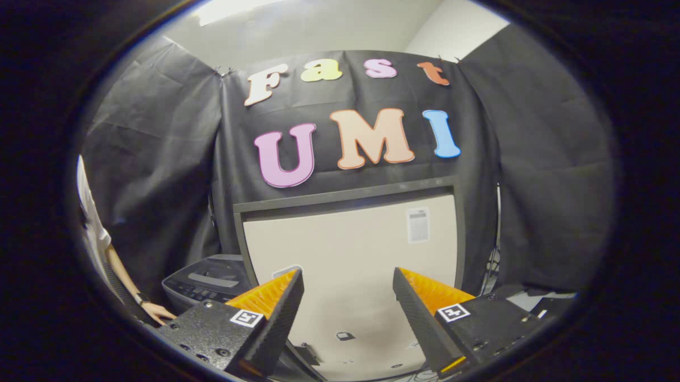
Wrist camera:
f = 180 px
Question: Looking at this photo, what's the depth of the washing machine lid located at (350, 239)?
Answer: 22.4 cm

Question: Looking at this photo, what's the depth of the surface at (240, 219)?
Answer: 23.4 cm

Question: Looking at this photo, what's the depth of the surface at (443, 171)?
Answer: 58.4 cm

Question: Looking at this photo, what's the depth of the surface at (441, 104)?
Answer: 61.2 cm

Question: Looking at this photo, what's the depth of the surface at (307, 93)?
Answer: 59.9 cm

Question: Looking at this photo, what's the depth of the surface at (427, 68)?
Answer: 62.9 cm

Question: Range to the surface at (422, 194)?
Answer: 22.4 cm

